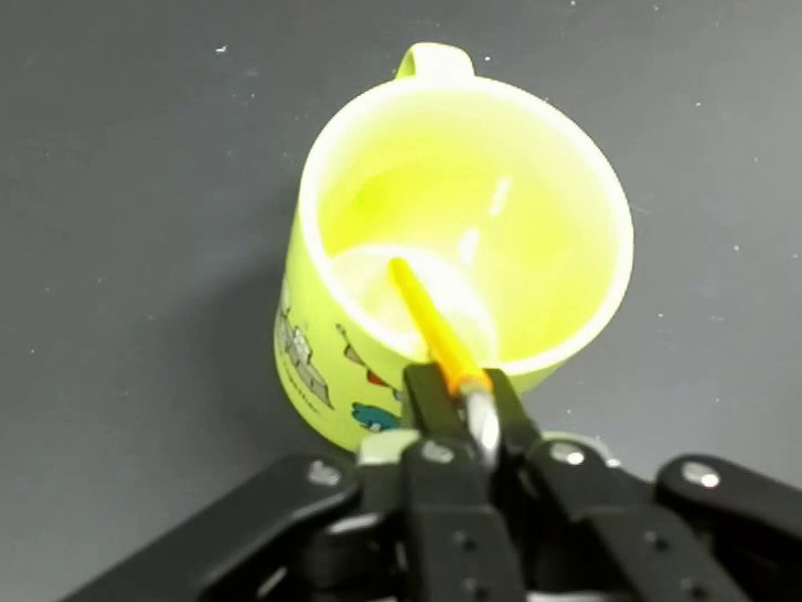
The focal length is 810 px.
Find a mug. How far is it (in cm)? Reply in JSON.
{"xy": [459, 181], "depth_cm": 24.2}
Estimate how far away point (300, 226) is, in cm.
19.7
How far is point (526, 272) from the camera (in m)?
0.244
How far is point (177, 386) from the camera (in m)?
0.280
